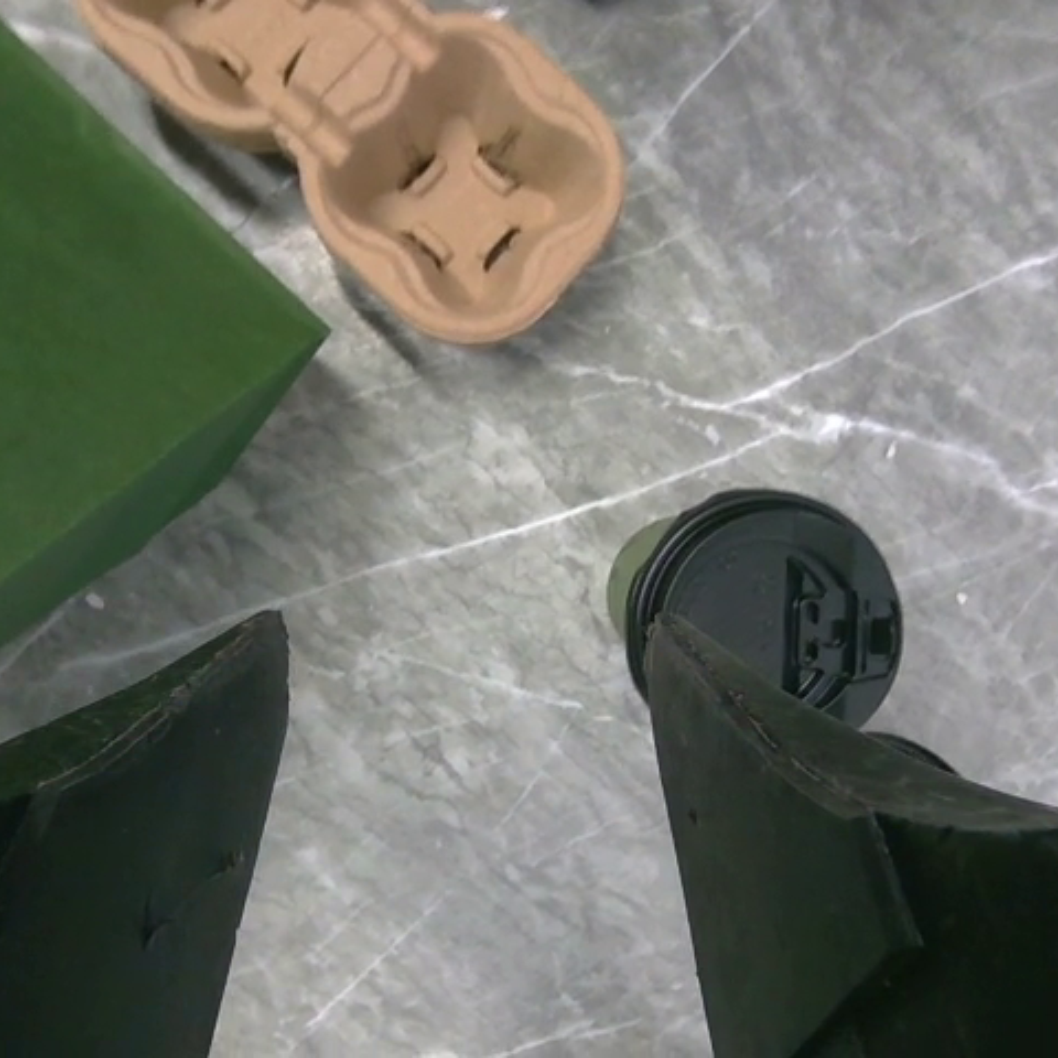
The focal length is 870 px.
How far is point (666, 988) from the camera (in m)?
0.398
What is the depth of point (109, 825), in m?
0.082
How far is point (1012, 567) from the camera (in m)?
0.401
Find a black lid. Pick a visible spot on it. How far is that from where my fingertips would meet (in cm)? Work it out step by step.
Where the fingertips would meet: at (468, 632), depth ≈ 14.9 cm
Black lid: at (774, 574), depth ≈ 27.0 cm
Forward = object depth - fingertip depth = 27.0 - 14.9 = 12.1 cm
Right of the fingertips ≈ 9.1 cm
Down from the fingertips ≈ -0.3 cm
Straight-line distance = √(forward² + right² + down²) = √(12.1² + 9.1² + (-0.3)²) = 15.1 cm
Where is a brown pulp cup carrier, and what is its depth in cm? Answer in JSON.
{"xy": [461, 166], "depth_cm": 35.3}
